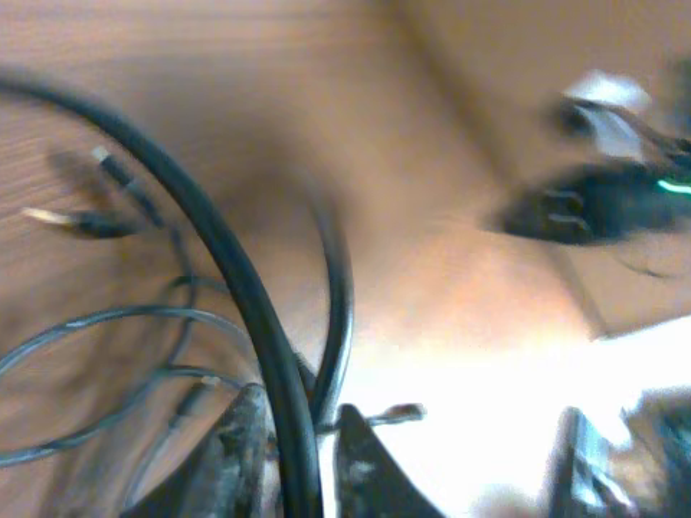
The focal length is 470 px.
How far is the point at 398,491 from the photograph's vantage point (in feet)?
0.206

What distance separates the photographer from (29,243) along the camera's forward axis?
0.241m

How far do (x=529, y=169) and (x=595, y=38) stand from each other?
23.8 cm

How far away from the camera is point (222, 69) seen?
419mm

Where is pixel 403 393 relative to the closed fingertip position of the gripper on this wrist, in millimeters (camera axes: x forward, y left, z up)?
(322, -59, -85)

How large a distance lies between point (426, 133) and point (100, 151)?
503mm

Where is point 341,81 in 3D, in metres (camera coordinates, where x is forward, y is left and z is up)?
(0.575, 0.005, 0.218)

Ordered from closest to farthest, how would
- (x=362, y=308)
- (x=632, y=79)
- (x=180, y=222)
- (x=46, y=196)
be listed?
(x=46, y=196)
(x=180, y=222)
(x=362, y=308)
(x=632, y=79)

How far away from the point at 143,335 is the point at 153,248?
0.060 metres

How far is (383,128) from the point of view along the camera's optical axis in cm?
60.2

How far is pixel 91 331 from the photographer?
0.808 ft

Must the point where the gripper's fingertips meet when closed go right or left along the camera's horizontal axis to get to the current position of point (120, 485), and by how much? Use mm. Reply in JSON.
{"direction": "left", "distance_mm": 105}

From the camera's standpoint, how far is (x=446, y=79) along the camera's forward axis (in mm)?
864

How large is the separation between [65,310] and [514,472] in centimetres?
45.8

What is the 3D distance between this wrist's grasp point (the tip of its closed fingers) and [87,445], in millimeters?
186

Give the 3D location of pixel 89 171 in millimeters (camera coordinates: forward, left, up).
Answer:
(284, 163, 56)

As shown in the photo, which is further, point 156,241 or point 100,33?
point 100,33

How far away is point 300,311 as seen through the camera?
0.367 meters

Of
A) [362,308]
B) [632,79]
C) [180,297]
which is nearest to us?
[180,297]

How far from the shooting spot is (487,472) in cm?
46.1

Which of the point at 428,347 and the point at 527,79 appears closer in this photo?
the point at 428,347

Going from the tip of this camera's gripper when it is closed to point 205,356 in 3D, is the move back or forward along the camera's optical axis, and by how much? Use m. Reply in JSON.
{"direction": "forward", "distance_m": 0.197}

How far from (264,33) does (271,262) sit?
10.87 inches

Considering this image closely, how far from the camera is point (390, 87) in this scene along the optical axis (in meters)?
0.671

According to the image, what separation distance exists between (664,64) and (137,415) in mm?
902

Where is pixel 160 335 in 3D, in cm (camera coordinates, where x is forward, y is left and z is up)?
(27.5, 11.2, -4.7)
